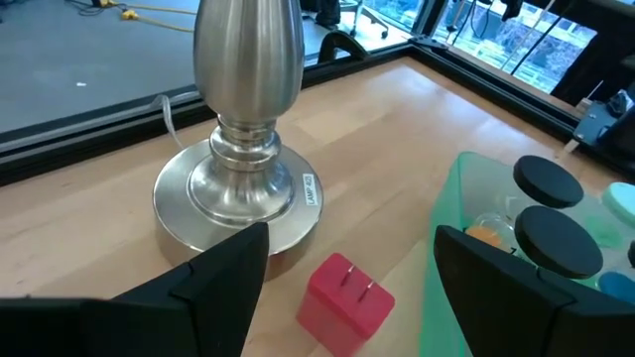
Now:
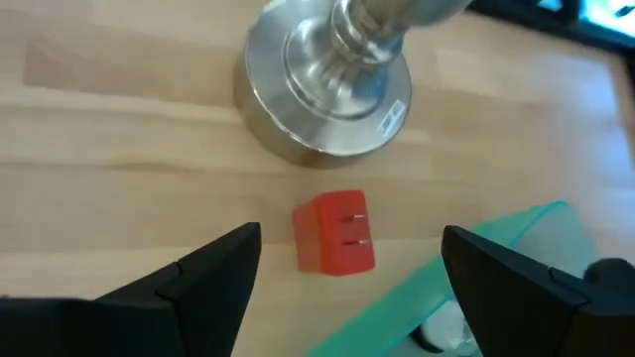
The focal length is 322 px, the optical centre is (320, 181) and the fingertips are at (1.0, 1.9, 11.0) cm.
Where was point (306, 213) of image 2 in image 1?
[309, 305]
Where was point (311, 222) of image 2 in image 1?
[319, 308]
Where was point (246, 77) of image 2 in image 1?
[178, 242]
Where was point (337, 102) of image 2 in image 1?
[262, 207]
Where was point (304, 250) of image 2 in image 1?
[332, 342]
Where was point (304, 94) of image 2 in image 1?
[232, 220]
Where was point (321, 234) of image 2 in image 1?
[335, 310]
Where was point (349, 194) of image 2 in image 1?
[330, 259]
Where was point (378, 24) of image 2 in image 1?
[249, 132]
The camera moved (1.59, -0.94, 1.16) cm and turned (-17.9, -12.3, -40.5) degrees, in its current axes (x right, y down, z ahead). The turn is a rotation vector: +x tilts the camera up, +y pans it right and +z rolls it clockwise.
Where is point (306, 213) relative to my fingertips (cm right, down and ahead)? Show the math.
Match in image 1: (309, 305)
Lens distortion: small
With the camera's turn undone = (309, 305) rotated by (17.9, 12.3, 40.5) degrees = (332, 195)
Disparity in x = 332 - 306 = 26 px
Pixels from centre = 332 - 320 = 12 px
Depth = (focal length · move right - pixels from centre · move ahead) / disparity = (322 · 1.59 - 12 · 1.16) / 26 = (511.98 - 13.92) / 26 = 498.06 / 26 = 19.2 cm
Right of the camera = (x - centre x) · depth / focal length = (306 - 320) · 19.2 / 322 = -0.8 cm
Down from the camera = (y - centre y) · depth / focal length = (213 - 181) · 19.2 / 322 = 1.9 cm
Offset = (right, down, depth) - fingertips = (-0.8, 1.9, 19.2) - (1.0, 1.9, 11.0) = (-1.8, 0.0, 8.2) cm
Between the fingers? no
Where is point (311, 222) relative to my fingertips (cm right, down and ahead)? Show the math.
Match in image 1: (319, 308)
Lens distortion: small
With the camera's turn undone = (319, 308) rotated by (17.9, 12.3, 40.5) degrees = (337, 203)
Disparity in x = 337 - 311 = 26 px
Pixels from centre = 337 - 320 = 17 px
Depth = (focal length · move right - pixels from centre · move ahead) / disparity = (322 · 1.59 - 17 · 1.16) / 26 = (511.98 - 19.72) / 26 = 492.26 / 26 = 18.9 cm
Right of the camera = (x - centre x) · depth / focal length = (311 - 320) · 18.9 / 322 = -0.5 cm
Down from the camera = (y - centre y) · depth / focal length = (222 - 181) · 18.9 / 322 = 2.4 cm
Offset = (right, down, depth) - fingertips = (-0.5, 2.4, 18.9) - (1.0, 1.9, 11.0) = (-1.5, 0.5, 7.9) cm
Between the fingers? no
